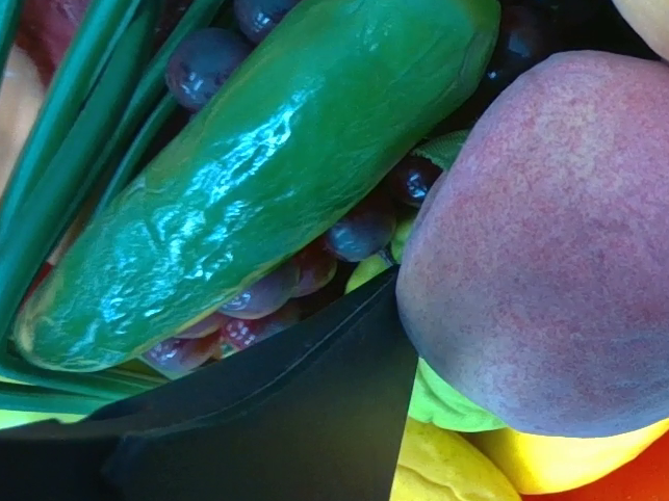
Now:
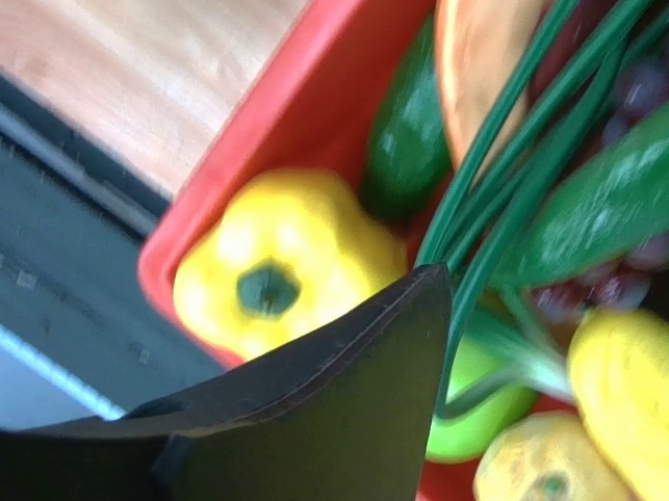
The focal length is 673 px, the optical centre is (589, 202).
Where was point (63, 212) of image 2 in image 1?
out of view
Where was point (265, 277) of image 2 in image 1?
out of view
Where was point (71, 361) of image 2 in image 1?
out of view
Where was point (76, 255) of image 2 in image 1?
out of view
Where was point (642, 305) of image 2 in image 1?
hidden
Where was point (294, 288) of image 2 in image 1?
out of view
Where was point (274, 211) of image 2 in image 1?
out of view
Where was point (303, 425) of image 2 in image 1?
on the gripper
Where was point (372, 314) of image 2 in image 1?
on the gripper
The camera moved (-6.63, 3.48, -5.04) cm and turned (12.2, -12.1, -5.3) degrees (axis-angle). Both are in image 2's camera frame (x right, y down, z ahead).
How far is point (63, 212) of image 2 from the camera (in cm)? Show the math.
Same point in image 1: out of view, so can't triangulate
Estimated depth: about 36.1 cm
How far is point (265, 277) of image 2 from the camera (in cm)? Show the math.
Same point in image 1: out of view, so can't triangulate
Estimated depth: about 23.9 cm
